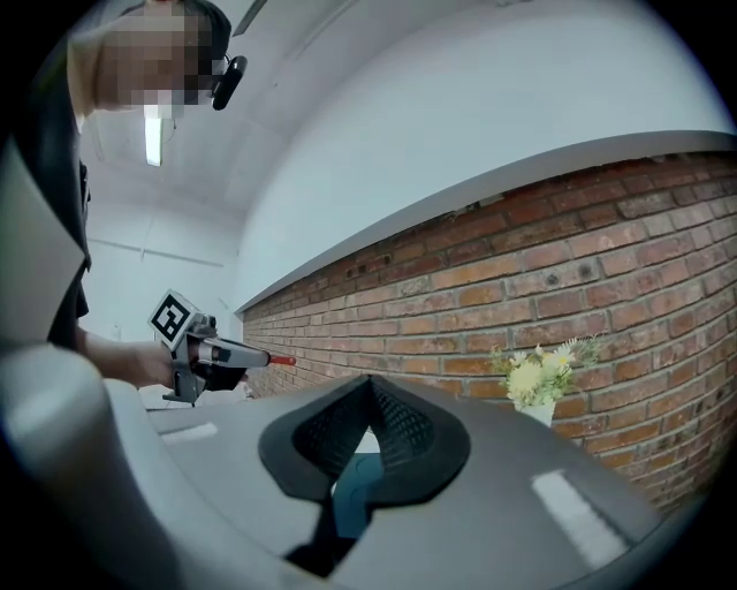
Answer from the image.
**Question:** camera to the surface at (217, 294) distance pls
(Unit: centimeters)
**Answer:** 198.0 cm

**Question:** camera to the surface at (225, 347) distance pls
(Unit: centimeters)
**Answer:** 19.8 cm

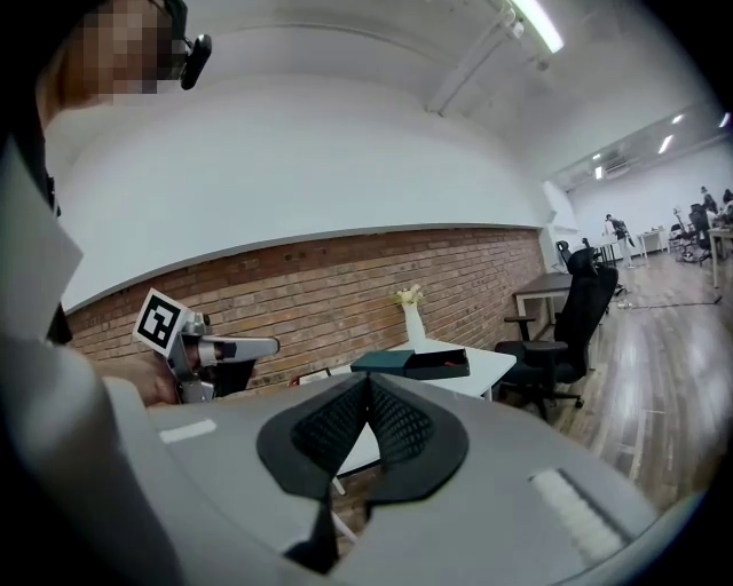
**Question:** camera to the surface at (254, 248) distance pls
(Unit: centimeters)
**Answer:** 73.8 cm

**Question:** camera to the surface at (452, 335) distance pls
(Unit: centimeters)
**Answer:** 113.8 cm

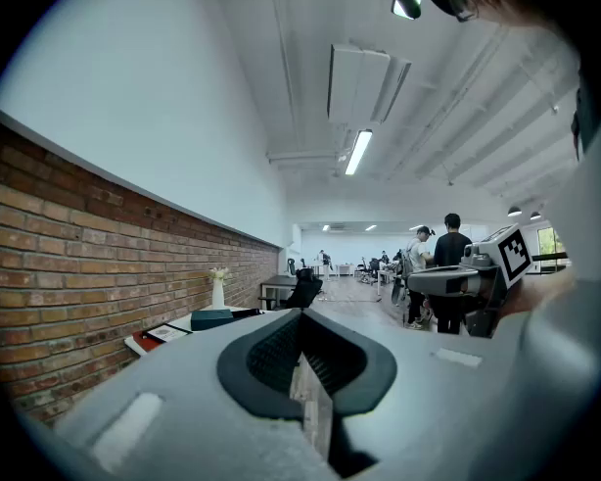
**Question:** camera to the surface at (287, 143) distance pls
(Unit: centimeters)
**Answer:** 245.3 cm

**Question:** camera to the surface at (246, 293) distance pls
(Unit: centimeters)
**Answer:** 180.4 cm

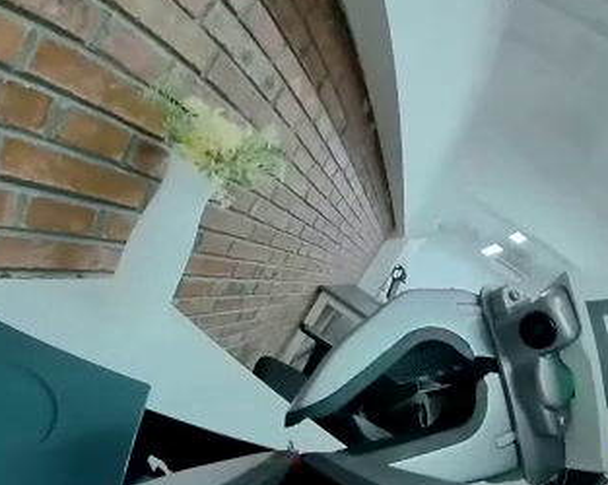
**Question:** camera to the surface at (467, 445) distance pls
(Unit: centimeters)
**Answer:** 9.9 cm

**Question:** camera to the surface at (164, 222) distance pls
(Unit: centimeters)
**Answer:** 36.7 cm

